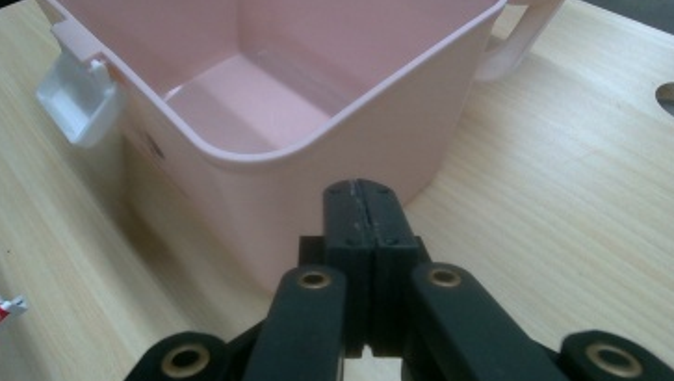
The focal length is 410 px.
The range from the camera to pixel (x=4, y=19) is 38 cm.
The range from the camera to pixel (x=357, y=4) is 26 cm.
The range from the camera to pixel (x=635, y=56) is 36 cm.
